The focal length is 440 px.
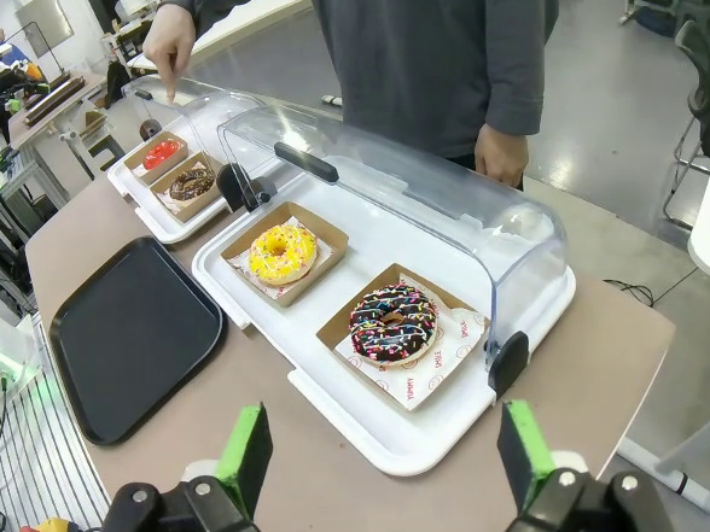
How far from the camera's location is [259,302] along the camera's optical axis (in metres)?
0.552

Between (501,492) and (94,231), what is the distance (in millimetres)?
877

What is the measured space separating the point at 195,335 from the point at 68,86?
2.313 meters

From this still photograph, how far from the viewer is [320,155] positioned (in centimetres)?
40.2

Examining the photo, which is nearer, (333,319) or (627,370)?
(627,370)

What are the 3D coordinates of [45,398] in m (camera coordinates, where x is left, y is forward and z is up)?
(0.651, 0.721, -0.271)

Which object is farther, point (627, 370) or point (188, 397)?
point (188, 397)

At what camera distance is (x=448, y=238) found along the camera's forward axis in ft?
1.024

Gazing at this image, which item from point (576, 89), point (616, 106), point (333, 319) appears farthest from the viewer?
point (576, 89)

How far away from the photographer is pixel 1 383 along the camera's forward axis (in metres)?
0.704

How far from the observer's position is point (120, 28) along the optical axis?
3.370 m

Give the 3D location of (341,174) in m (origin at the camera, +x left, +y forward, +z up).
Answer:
(0.012, 0.375, 0.080)

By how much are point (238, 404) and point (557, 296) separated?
0.373 meters

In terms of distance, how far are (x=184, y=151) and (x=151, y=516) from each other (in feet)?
3.011

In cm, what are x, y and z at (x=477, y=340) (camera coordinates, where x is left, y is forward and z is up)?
(-12.6, 43.3, -7.7)

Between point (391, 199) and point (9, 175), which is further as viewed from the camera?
point (9, 175)

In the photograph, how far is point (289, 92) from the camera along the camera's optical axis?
9.112 ft

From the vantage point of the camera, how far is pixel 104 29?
3957 mm

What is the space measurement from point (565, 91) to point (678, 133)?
2.308ft

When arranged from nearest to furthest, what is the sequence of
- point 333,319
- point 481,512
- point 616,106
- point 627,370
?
point 481,512, point 627,370, point 333,319, point 616,106

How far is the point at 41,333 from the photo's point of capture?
2.800 ft

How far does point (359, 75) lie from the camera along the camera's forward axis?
662mm

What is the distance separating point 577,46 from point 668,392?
2.534 m
